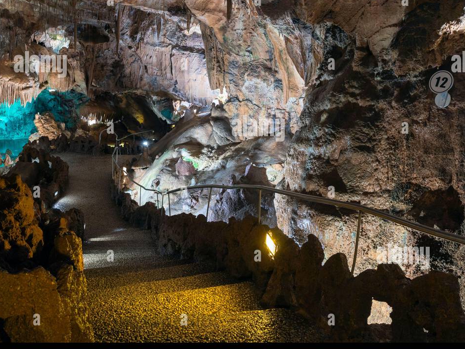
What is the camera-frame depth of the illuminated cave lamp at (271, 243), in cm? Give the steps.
Edge pixels: (266, 233), (274, 255)
Real span parallel to the image plane ~ 20.9 cm
Span in pixels = sqrt((274 - 266)**2 + (255 - 233)**2) = 23 px
Focal length ~ 400 px
Depth = focal length * real span / span in pixels = 400 * 20.9 / 23 = 363.5 cm
